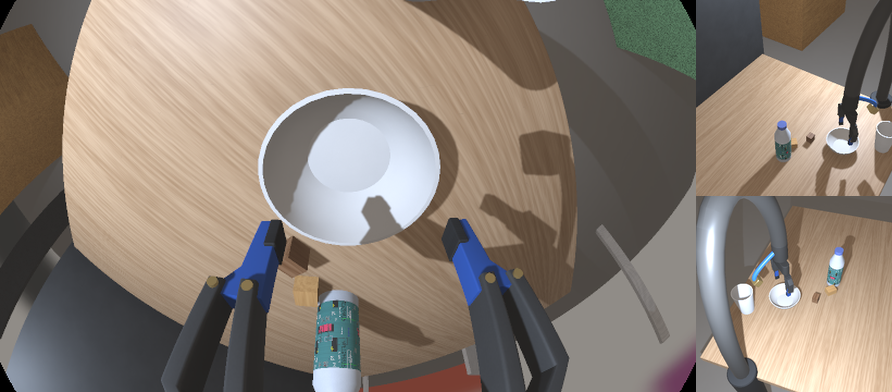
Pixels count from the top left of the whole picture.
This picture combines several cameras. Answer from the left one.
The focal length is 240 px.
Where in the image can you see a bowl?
(349, 166)

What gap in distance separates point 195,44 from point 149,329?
58.4 cm

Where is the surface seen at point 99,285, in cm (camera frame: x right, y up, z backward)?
(-55.8, -19.9, -30.2)

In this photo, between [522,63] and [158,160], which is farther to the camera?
[158,160]

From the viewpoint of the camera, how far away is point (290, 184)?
0.567 ft

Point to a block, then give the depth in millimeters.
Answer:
(295,258), 212 millimeters

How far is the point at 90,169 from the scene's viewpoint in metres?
0.173

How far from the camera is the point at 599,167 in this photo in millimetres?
873

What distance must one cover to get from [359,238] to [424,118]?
0.332ft

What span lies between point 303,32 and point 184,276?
0.352m

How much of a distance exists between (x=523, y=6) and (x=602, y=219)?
86.63 inches

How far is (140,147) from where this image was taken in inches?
6.48

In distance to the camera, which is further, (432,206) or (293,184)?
(432,206)

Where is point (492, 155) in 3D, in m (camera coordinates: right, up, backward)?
(0.122, 0.034, -0.176)

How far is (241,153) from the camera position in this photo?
0.175 meters

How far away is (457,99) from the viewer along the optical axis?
5.90 inches

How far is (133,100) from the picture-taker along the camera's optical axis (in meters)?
0.137

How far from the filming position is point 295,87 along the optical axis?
146 mm

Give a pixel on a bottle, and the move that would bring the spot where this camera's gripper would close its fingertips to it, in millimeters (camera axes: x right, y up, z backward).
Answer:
(337,343), offset (-20, -145, -117)

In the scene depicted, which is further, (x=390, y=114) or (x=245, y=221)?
(x=245, y=221)
